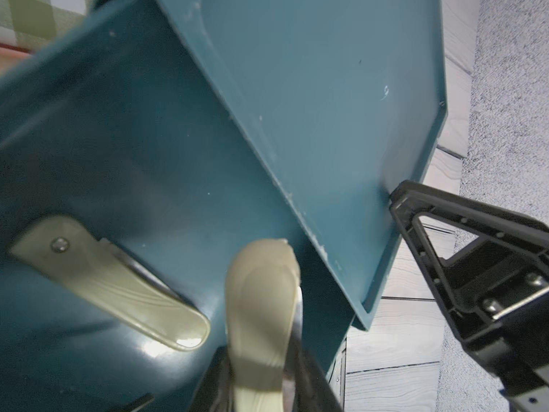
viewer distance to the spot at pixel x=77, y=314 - 0.094 meters
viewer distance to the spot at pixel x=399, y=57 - 0.148 meters
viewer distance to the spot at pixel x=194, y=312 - 0.126 meters
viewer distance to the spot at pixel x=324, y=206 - 0.106 meters
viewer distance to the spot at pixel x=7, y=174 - 0.074 meters
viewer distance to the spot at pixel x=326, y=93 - 0.100 meters
